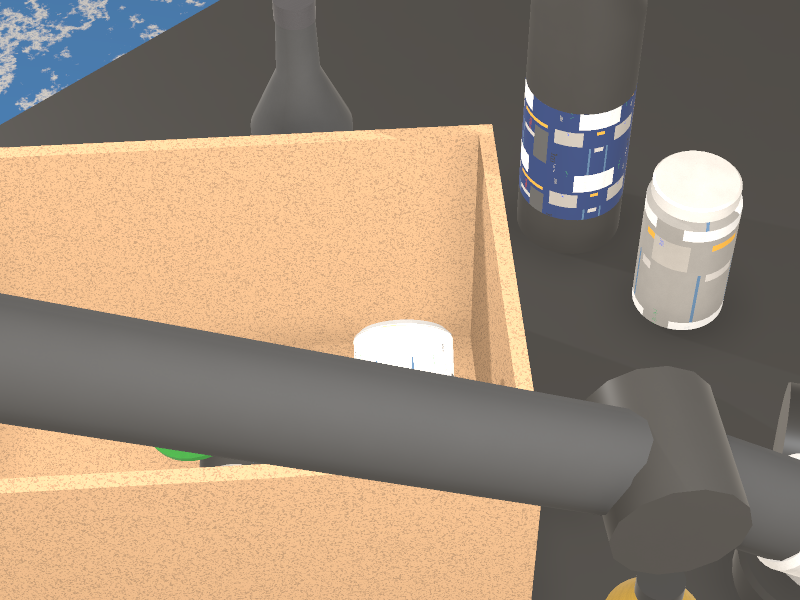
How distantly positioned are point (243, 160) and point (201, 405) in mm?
585

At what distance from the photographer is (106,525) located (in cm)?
98.9

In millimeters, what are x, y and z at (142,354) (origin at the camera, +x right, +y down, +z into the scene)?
(-93, 20, 595)

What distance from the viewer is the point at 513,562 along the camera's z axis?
41.25 inches

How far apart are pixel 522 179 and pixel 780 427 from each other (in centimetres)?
36.9

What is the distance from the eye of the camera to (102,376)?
0.587 m

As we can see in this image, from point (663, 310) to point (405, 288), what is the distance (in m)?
0.210

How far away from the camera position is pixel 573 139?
129.7cm

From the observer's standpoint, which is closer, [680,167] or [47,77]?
[680,167]

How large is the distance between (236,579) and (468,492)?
415 mm

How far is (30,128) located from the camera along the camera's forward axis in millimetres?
1502

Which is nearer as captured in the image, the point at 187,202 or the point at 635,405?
the point at 635,405

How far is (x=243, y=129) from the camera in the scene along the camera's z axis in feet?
4.921

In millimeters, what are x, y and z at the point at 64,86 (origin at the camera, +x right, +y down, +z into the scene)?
(-588, -374, 2890)

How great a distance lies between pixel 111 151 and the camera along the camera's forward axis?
45.50 inches

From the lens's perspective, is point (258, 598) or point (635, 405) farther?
point (258, 598)

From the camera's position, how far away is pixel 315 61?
1.174 meters
